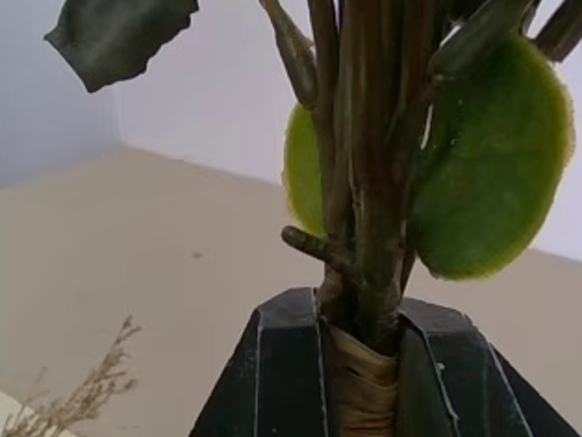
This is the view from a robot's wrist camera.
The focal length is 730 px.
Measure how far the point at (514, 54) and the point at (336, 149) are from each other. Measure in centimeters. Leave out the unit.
2.4
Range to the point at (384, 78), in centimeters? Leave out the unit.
8.4
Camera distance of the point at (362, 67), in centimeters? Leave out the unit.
8.4
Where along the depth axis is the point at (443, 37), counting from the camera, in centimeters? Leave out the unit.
8.6
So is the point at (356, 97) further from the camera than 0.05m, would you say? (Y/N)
Y
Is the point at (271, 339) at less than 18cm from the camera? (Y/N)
Y
